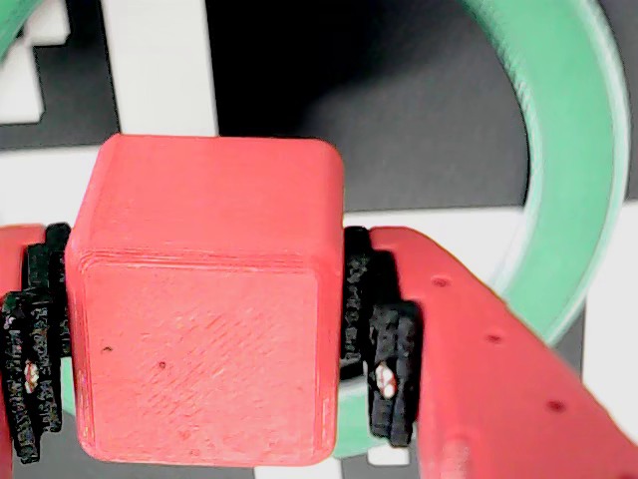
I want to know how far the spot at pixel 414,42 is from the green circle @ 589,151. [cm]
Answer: 2.2 cm
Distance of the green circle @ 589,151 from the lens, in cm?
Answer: 6.8 cm
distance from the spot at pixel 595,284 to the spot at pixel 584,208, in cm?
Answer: 1.0 cm
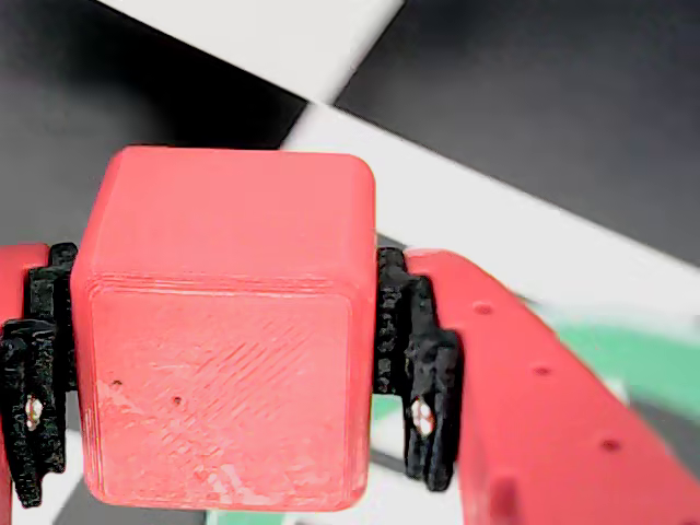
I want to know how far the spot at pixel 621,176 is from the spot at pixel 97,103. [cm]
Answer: 4.9 cm
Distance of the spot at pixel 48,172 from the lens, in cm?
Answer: 6.5 cm
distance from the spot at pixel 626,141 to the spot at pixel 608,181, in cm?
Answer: 0.4 cm
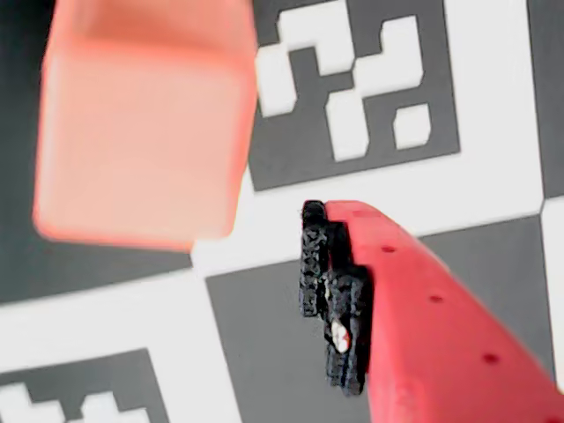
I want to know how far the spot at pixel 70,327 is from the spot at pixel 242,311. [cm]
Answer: 3.4 cm
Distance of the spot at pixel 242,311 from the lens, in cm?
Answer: 10.9 cm
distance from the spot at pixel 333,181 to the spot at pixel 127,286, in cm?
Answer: 4.3 cm
